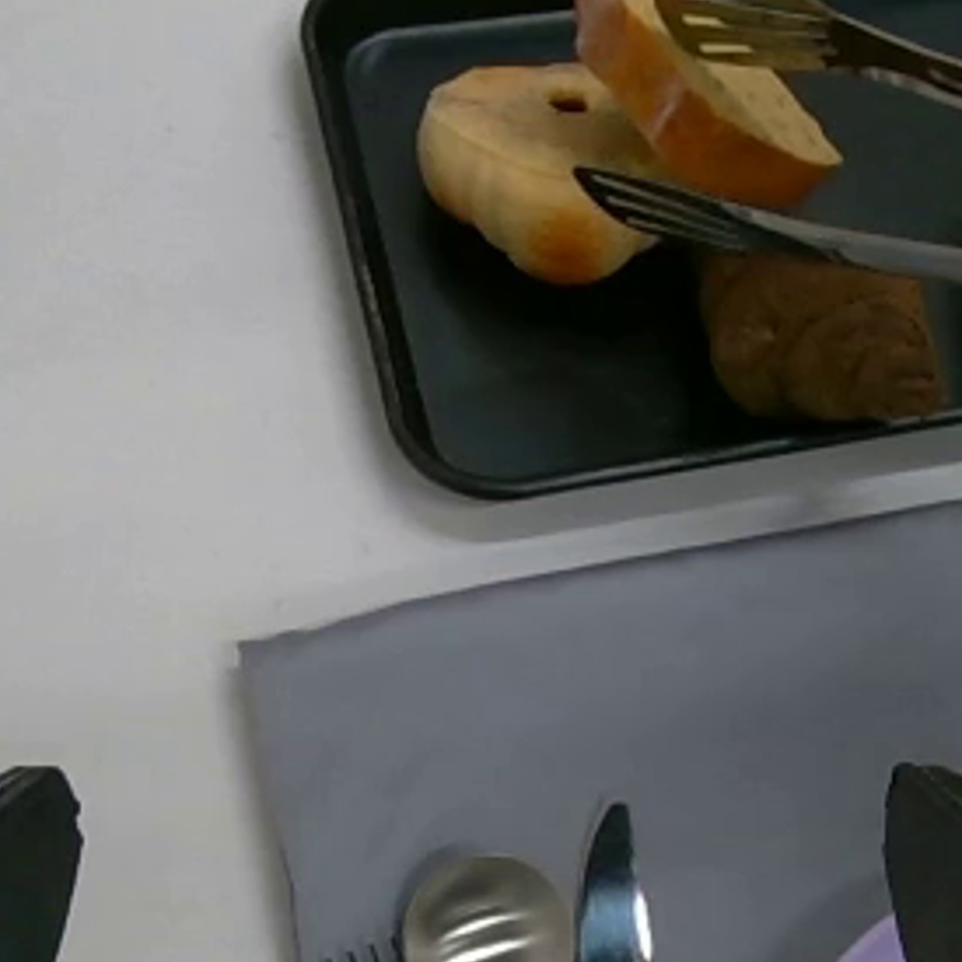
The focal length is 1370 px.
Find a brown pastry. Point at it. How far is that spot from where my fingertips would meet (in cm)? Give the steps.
Where the fingertips would meet: at (470, 795), depth: about 14.9 cm
Brown pastry: at (827, 334), depth: about 42.4 cm
Forward = object depth - fingertip depth = 42.4 - 14.9 = 27.5 cm
Right of the fingertips: about 10.0 cm
Down from the fingertips: about -11.3 cm
Straight-line distance = sqrt(forward^2 + right^2 + down^2) = sqrt(27.5^2 + 10.0^2 + (-11.3)^2) = 31.4 cm
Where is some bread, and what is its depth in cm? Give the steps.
Pixel: (697, 82)
Edge pixels: (579, 23), (809, 188)
Apparent size = sqrt((809 - 579)^2 + (188 - 23)^2) = 283 px
True size: about 8.9 cm
Depth = focal length * true size / apparent size = 1370 * 8.9 / 283 = 43.1 cm
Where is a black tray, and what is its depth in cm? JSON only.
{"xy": [358, 246], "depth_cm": 46.3}
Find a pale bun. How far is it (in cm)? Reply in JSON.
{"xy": [515, 155], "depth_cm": 44.7}
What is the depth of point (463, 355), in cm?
47.2
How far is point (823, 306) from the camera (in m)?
0.429
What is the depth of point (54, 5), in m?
0.524
